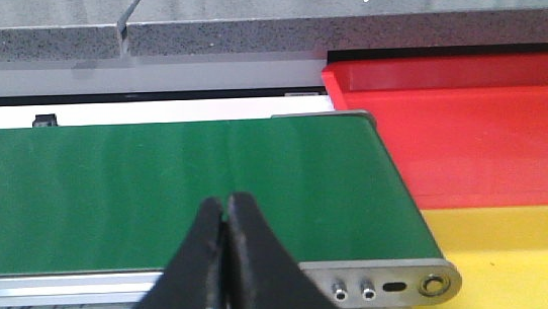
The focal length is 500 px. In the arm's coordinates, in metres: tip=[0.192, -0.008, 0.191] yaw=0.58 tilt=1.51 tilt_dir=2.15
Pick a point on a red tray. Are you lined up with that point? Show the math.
Red tray: at (463, 120)
Where the gripper would land if lowered straight down: below the image
Offset right in the image ~ 0.230 m
Offset up in the image ~ 0.354 m
Image right, in the arm's axes = (cos(yaw), sin(yaw)) = (cos(0.58), sin(0.58)) = (0.836, 0.548)
Image up, in the arm's axes = (-sin(yaw), cos(yaw)) = (-0.548, 0.836)
Move = offset right * image right + offset up * image up = 0.230 * (0.836, 0.548) + 0.354 * (-0.548, 0.836) = (-0.002, 0.422) m
Target = tip + move = (0.192, -0.008) + (-0.002, 0.422) = (0.190, 0.414) m
Length of the move = sqrt((-0.002)**2 + 0.422**2) = 0.422 m
Lined up (within 0.02 m)? 0.422 >= 0.02, so no
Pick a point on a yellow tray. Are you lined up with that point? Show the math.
Yellow tray: at (497, 246)
Where the gripper would land if lowered straight down: below the image
Offset right in the image ~ 0.176 m
Offset up in the image ~ 0.176 m
Image right, in the arm's axes = (cos(yaw), sin(yaw)) = (cos(0.58), sin(0.58)) = (0.836, 0.548)
Image up, in the arm's axes = (-sin(yaw), cos(yaw)) = (-0.548, 0.836)
Move = offset right * image right + offset up * image up = 0.176 * (0.836, 0.548) + 0.176 * (-0.548, 0.836) = (0.051, 0.244) m
Target = tip + move = (0.192, -0.008) + (0.051, 0.244) = (0.243, 0.236) m
Length of the move = sqrt(0.051**2 + 0.244**2) = 0.249 m
Lined up (within 0.02 m)? 0.249 >= 0.02, so no
